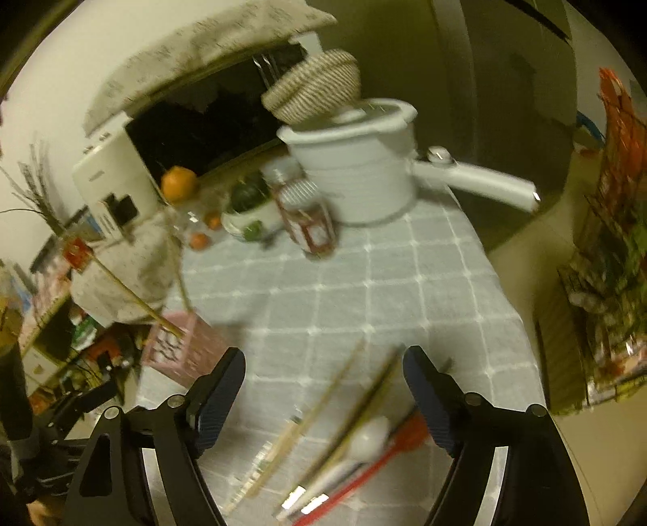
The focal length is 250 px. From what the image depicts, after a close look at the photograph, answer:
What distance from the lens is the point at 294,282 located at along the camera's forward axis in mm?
385

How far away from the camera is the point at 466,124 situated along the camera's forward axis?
1.147 ft

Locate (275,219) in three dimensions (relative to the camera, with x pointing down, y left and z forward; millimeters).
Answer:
(-118, 90, 434)

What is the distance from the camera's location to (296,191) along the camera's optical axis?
12.95 inches

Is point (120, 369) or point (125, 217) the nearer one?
point (125, 217)

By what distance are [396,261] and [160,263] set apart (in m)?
0.612

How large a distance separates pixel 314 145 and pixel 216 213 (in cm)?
33.6

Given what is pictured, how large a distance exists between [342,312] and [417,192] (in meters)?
0.274

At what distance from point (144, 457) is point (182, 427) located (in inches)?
14.14

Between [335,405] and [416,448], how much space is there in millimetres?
101

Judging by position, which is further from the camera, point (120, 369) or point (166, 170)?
point (120, 369)

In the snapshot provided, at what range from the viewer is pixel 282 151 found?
0.567 meters

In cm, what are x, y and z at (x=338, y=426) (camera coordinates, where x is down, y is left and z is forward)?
(15.2, -1.4, 23.6)

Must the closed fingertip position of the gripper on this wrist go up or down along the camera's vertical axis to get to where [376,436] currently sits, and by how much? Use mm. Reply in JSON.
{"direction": "down", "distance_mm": 115}

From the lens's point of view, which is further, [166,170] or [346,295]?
[166,170]

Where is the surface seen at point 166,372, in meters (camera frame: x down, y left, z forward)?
(0.104, 0.190, 0.240)

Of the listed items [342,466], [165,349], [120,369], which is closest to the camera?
[342,466]

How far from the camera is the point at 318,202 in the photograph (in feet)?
1.082

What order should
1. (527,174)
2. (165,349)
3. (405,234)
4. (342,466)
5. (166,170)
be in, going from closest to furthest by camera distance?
1. (342,466)
2. (165,349)
3. (405,234)
4. (166,170)
5. (527,174)

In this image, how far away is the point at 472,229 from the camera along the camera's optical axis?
355 mm

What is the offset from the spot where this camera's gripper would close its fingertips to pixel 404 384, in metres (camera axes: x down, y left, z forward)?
(0.072, -0.085, 0.118)

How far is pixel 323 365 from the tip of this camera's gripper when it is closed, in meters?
0.170

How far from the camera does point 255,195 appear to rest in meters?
0.433

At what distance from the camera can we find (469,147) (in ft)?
1.249

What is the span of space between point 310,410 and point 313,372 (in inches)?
1.88

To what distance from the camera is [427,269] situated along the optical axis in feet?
1.091

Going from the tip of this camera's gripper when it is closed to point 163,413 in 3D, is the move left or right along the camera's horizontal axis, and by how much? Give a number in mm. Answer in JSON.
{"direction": "left", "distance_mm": 57}
